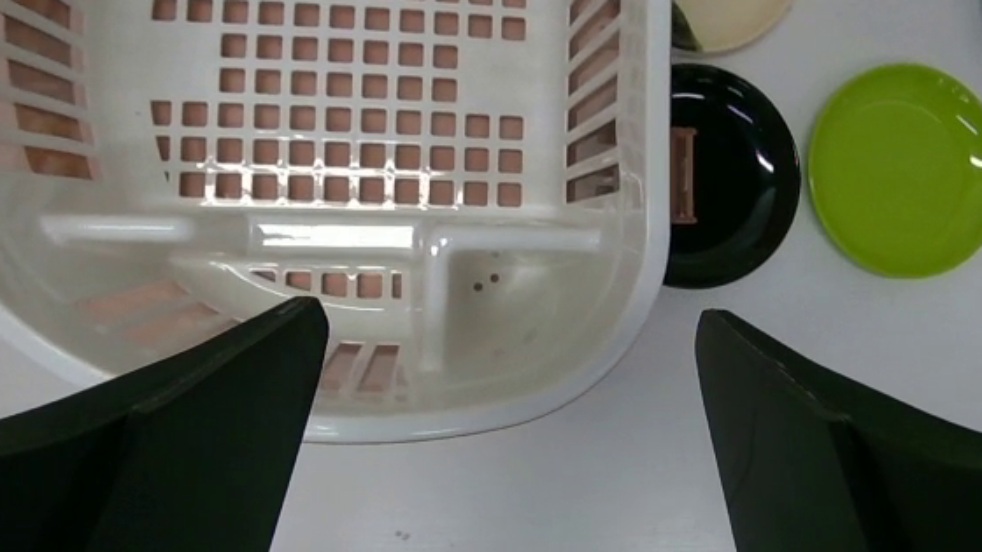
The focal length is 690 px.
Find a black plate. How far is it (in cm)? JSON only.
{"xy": [742, 158], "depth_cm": 46.7}
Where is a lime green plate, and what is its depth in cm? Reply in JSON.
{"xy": [907, 167], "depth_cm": 48.9}
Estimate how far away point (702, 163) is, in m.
0.465
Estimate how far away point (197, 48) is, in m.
0.424
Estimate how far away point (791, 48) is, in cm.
48.7
